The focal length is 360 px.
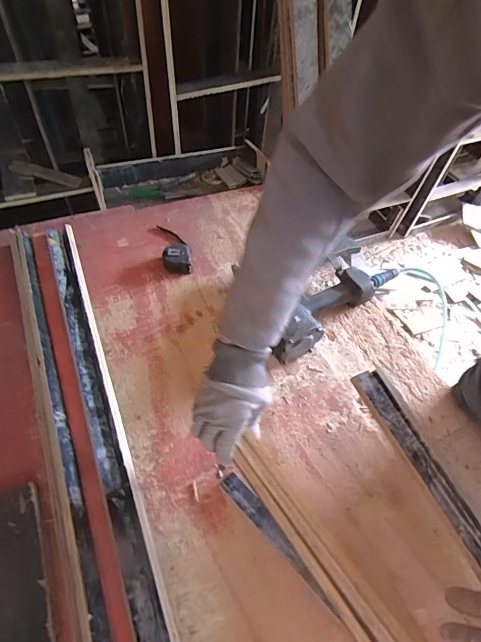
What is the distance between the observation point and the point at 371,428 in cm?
58.4

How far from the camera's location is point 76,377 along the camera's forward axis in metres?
0.576

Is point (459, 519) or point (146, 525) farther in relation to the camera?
point (146, 525)

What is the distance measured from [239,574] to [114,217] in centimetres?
75.1

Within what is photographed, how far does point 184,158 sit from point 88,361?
66.3cm

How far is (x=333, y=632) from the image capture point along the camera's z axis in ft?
1.416

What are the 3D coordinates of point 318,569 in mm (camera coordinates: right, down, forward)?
(90, 287, 411)

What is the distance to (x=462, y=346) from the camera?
150.3 centimetres

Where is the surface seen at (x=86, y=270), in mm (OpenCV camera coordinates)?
(-315, -103, 730)

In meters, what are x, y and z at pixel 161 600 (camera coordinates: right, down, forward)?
(-0.093, 0.332, 0.424)

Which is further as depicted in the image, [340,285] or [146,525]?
[340,285]

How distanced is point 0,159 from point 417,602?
4.483 feet

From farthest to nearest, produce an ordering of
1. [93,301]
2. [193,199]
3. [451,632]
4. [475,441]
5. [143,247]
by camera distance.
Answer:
[193,199] > [143,247] > [93,301] > [475,441] > [451,632]

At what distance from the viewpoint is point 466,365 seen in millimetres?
1426

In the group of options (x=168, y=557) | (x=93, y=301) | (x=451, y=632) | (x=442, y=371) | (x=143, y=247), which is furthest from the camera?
(x=442, y=371)

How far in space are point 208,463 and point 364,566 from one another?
246mm

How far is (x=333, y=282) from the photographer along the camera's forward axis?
774mm

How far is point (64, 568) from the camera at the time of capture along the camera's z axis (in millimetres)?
422

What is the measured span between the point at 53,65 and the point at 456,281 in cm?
178.6

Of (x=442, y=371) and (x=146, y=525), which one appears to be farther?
(x=442, y=371)

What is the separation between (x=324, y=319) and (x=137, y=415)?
38.7cm

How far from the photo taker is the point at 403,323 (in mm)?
1551

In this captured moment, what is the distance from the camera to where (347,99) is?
11.26 inches
